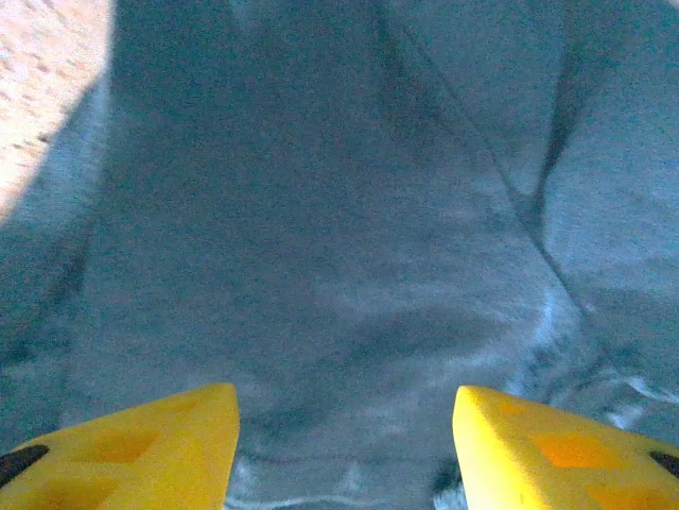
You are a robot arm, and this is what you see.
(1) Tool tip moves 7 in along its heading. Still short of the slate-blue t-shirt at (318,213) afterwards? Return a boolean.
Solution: false
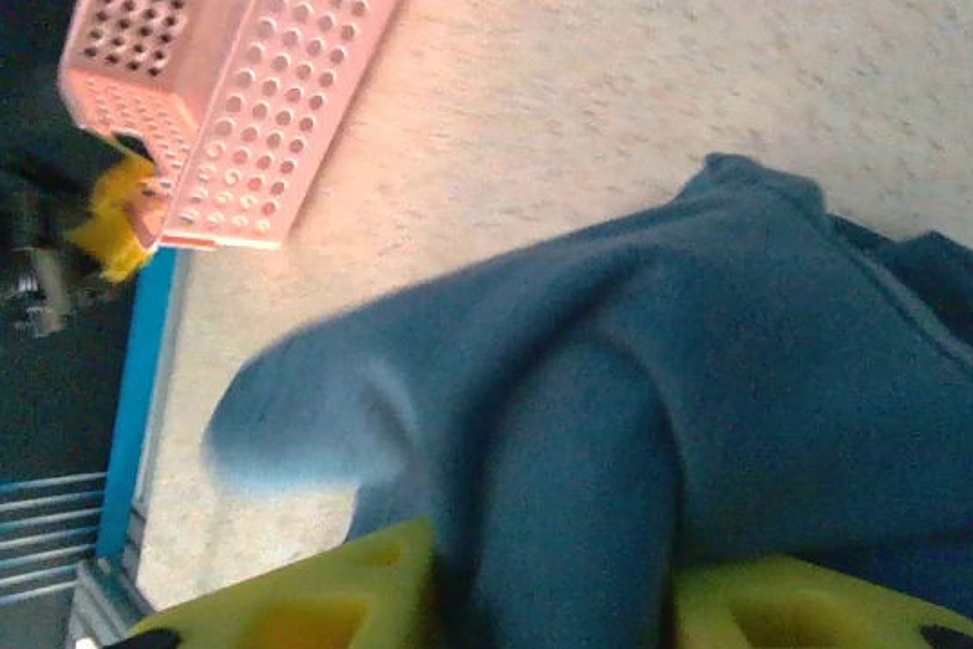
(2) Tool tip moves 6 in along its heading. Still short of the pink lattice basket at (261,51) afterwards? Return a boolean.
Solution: true
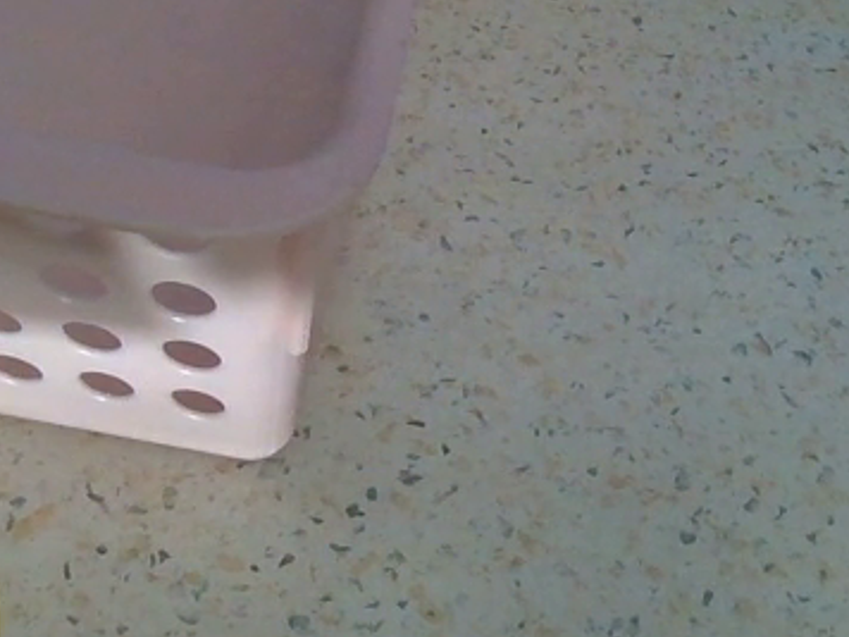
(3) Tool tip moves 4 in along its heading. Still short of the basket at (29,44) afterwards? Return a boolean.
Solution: true
